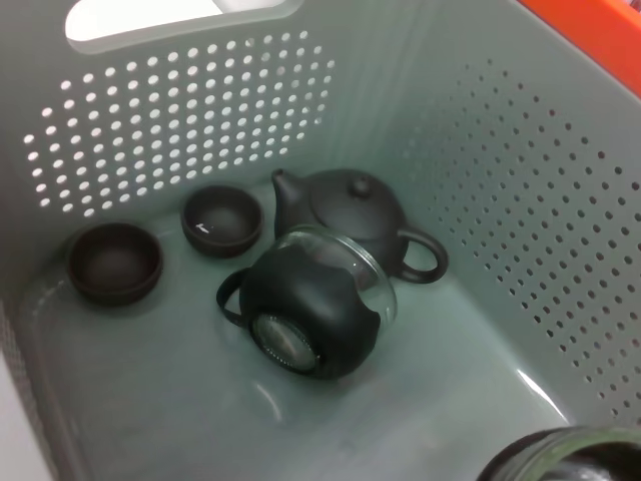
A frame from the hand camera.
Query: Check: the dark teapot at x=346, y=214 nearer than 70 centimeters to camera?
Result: yep
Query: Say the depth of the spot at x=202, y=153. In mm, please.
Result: 340 millimeters
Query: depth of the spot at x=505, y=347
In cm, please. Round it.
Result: 36 centimeters
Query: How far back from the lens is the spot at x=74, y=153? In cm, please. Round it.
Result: 29 centimeters
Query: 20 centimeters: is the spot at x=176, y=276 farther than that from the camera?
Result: yep
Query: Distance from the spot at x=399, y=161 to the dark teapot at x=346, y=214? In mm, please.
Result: 70 millimeters
